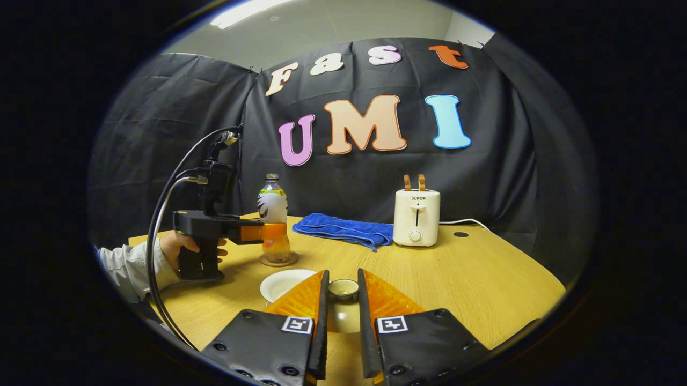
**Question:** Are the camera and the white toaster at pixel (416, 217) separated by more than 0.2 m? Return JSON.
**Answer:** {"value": true}

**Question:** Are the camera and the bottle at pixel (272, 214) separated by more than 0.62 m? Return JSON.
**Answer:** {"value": false}

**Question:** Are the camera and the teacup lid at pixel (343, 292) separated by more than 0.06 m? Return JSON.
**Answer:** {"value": true}

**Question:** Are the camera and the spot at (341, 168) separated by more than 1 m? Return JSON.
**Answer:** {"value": false}

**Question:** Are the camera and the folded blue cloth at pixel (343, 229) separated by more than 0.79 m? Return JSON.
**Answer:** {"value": false}

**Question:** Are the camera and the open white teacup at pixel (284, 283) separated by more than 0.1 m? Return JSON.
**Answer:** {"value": true}

